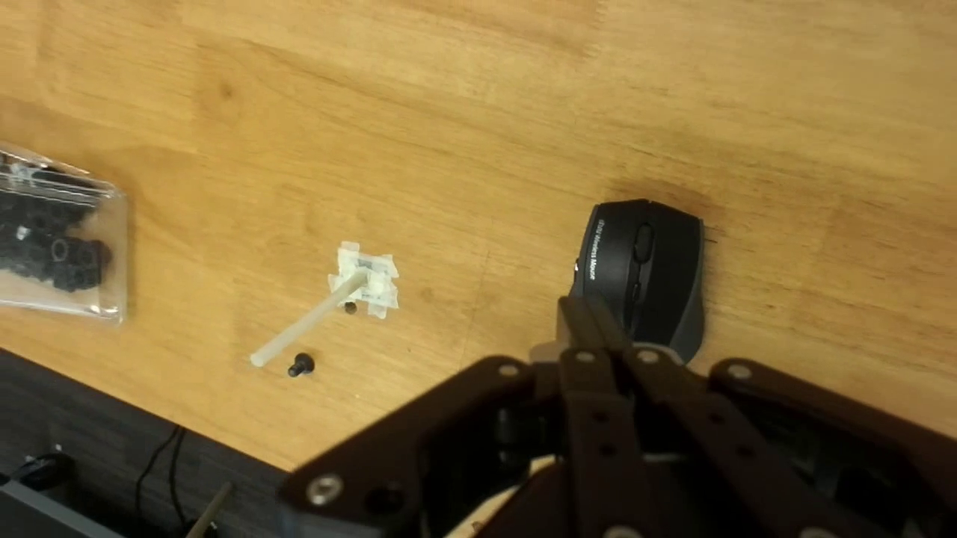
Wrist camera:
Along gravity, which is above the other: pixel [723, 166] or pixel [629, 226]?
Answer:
pixel [629, 226]
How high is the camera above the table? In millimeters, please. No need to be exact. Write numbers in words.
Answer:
two hundred ninety-five millimetres
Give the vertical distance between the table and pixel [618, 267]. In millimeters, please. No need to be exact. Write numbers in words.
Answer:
thirty-four millimetres
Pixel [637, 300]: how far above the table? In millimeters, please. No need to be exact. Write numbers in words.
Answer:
thirty-five millimetres
